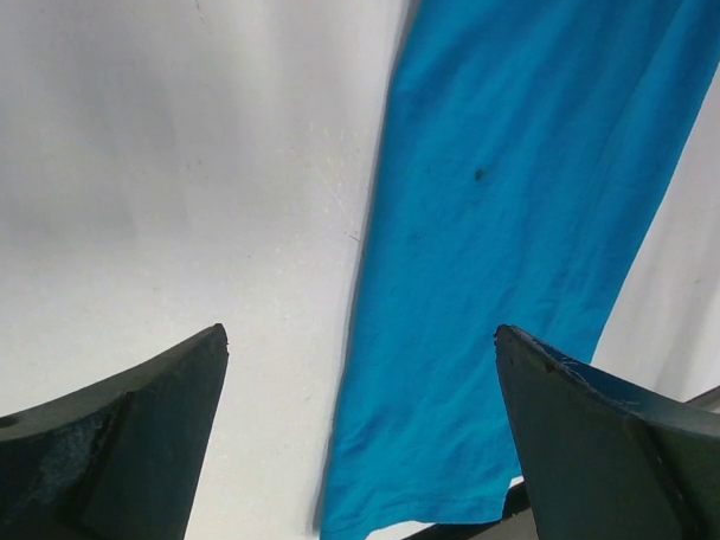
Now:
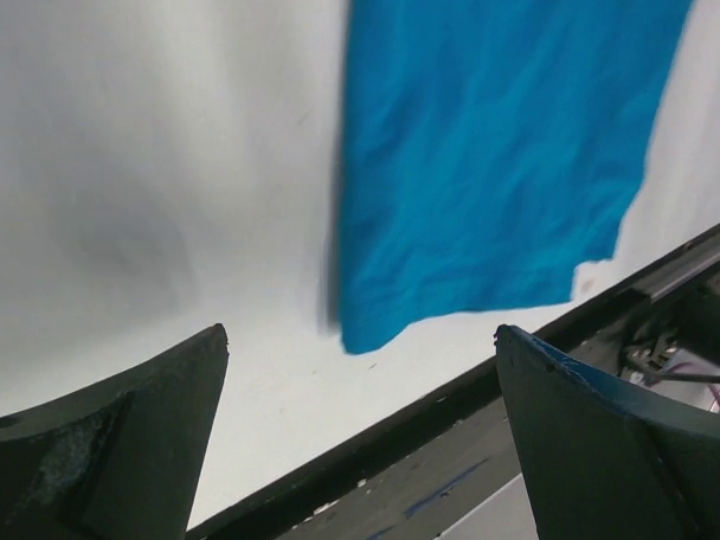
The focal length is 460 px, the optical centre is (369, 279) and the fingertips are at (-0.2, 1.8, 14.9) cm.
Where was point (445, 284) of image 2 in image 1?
[400, 506]
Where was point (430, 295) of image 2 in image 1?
[388, 514]
